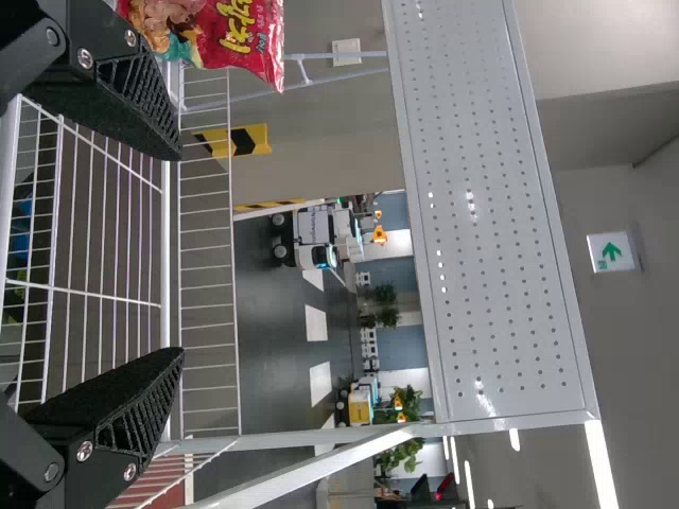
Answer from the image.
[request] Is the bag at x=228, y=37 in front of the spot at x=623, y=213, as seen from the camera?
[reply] yes
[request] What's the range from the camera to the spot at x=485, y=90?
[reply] 58.9 centimeters
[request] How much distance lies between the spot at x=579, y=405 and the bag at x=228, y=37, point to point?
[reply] 65.4 centimeters
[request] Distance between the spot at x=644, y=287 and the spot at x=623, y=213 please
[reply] 43.5 centimeters
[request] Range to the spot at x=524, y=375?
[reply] 50.6 centimeters
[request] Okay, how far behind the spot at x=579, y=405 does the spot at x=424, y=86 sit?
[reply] 10.3 centimeters
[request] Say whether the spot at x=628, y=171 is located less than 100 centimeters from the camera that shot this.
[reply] no
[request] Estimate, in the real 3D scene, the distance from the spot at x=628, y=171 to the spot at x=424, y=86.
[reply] 232.3 centimeters
